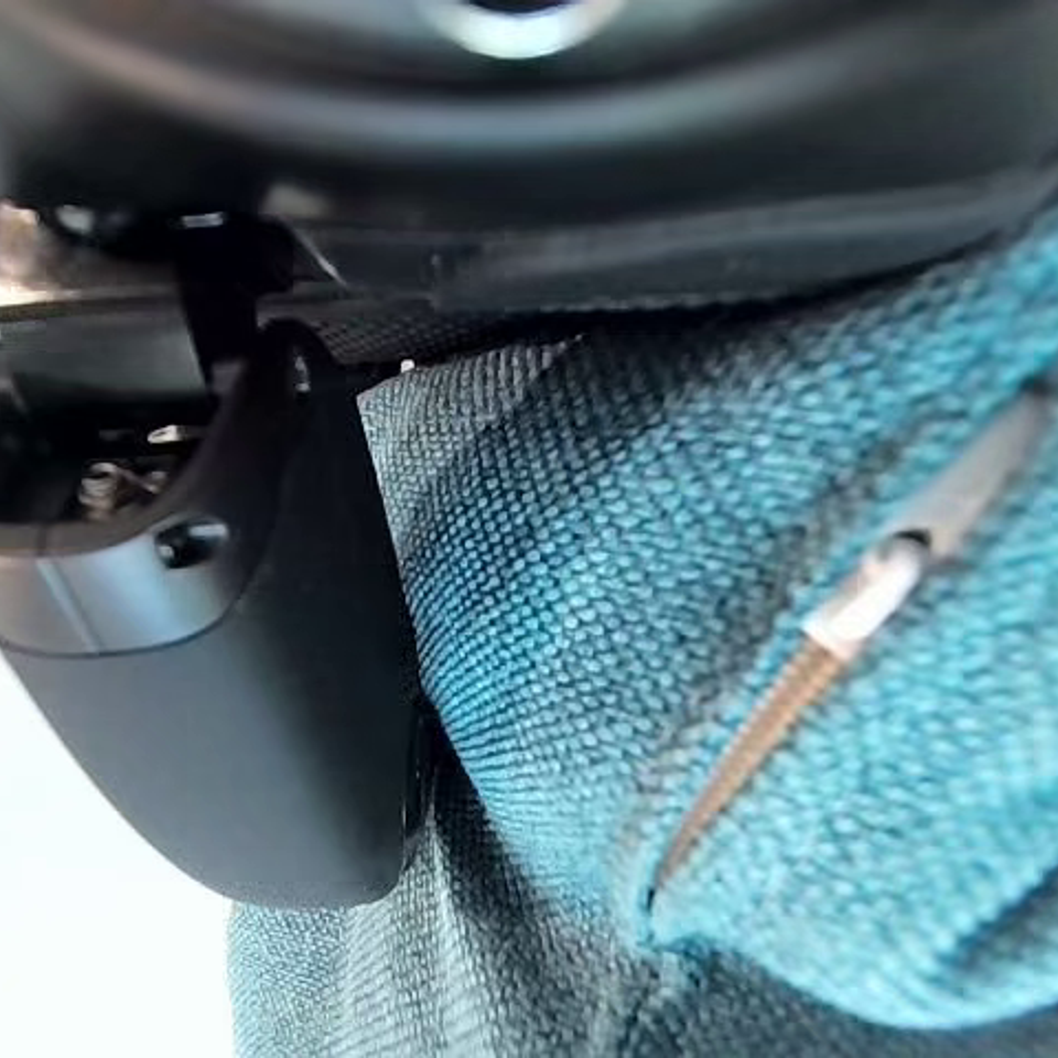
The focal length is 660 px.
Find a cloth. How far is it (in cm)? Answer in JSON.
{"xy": [629, 501], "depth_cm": 6.2}
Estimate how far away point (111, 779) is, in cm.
6.7
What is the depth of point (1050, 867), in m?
0.05
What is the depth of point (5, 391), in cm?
6.1
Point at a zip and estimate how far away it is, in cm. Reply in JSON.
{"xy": [933, 527], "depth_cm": 5.1}
